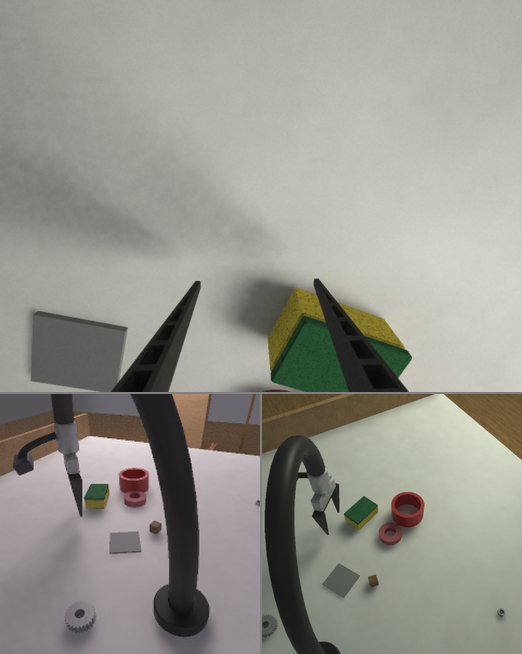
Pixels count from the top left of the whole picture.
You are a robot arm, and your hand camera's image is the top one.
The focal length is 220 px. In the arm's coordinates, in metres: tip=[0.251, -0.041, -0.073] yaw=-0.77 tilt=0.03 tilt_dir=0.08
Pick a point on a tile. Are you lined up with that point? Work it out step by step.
Tile: at (77, 352)
Spot straight below the gripper: (256, 263)
Offset right in the picture ~ -0.149 m
Offset up in the picture ~ -0.075 m
Picture right, in the arm's axes = (cos(yaw), sin(yaw)) = (cos(-0.77), sin(-0.77)) = (0.718, -0.696)
Picture up, in the arm's axes = (-sin(yaw), cos(yaw)) = (0.696, 0.718)
Move = offset right * picture right + offset up * picture up = -0.149 * (0.718, -0.696) + (-0.075) * (0.696, 0.718) = (-0.159, 0.050) m
Target = tip + move = (0.251, -0.041) + (-0.159, 0.050) = (0.092, 0.009) m
Length of the move = sqrt((-0.159)**2 + 0.050**2) = 0.167 m
Lined up (within 0.02 m)? 0.167 >= 0.02, so no
